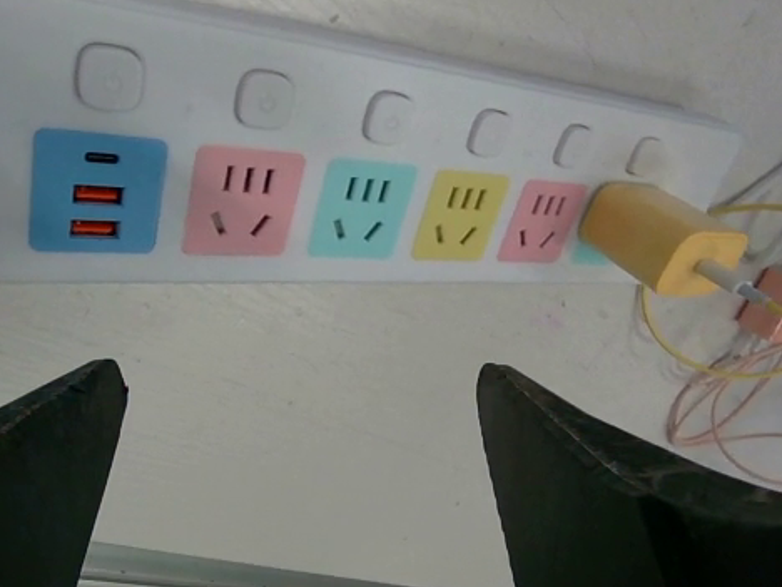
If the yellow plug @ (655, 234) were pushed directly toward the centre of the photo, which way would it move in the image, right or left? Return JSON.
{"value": "left"}
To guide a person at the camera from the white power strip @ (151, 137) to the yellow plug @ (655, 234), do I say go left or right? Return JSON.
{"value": "right"}
